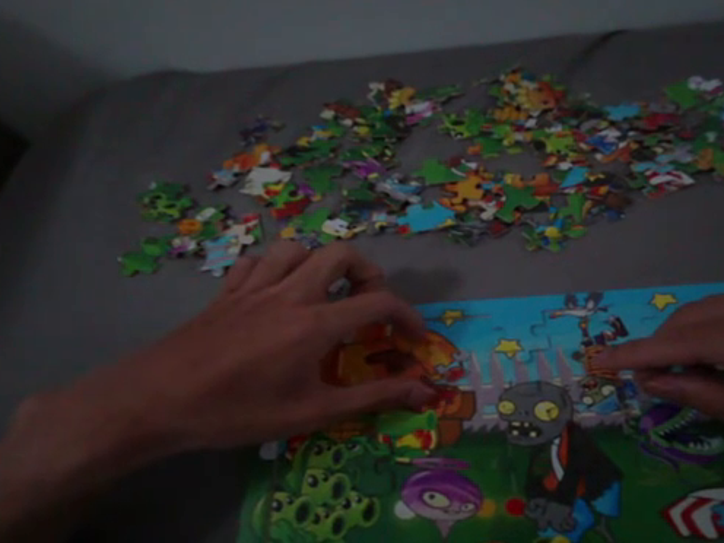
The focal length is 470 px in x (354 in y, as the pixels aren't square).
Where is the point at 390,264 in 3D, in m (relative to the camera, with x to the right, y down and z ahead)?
(0.018, -0.005, 0.280)

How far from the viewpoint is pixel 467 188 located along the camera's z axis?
29.6 centimetres

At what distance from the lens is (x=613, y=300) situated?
22.6 centimetres

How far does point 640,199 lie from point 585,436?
0.606 feet

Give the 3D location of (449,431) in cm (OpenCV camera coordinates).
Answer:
(4.0, 9.9, 20.6)

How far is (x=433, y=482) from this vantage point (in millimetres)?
192

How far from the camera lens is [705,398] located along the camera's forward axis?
142 mm

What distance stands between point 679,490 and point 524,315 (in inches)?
4.75

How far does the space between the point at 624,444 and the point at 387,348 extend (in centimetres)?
12.6

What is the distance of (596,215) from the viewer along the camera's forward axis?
10.31 inches

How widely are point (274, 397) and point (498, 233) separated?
17.2cm

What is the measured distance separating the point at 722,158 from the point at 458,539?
12.00 inches

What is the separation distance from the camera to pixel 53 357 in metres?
0.255

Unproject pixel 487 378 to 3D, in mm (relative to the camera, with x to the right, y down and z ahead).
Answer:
(61, 70, 217)

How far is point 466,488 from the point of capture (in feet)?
0.612

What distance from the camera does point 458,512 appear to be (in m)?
0.182

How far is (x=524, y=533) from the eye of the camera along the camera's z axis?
0.170 metres
